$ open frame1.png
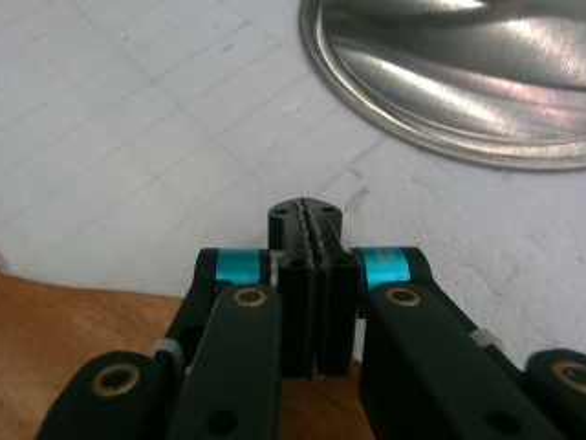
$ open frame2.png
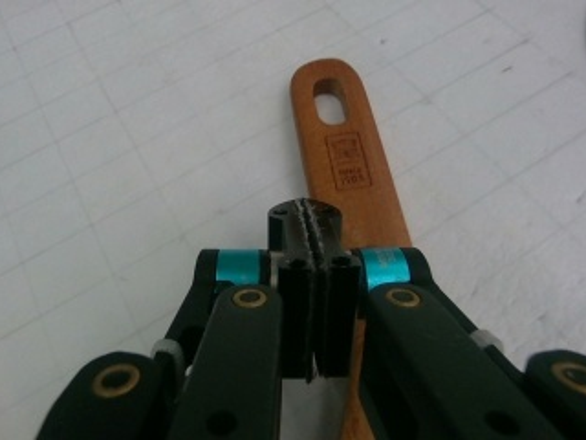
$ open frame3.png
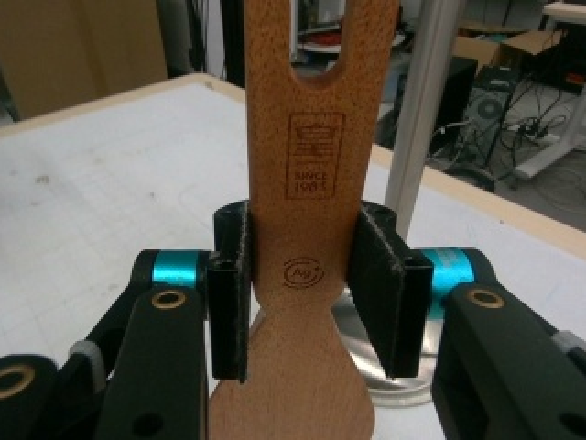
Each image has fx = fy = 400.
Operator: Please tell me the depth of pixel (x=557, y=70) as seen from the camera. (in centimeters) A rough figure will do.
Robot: 249 cm
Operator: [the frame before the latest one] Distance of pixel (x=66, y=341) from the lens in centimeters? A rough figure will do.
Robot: 11 cm
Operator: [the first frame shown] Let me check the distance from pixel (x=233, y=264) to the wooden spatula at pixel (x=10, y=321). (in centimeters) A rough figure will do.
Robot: 7 cm
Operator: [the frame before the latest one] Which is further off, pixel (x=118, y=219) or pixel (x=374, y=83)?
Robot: Pixel (x=374, y=83)
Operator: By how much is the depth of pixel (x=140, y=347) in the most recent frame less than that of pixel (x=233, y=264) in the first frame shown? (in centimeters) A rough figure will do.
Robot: 2 cm
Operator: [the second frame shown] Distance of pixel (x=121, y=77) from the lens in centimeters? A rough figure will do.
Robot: 15 cm
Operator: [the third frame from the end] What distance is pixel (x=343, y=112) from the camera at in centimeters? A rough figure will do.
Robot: 14 cm
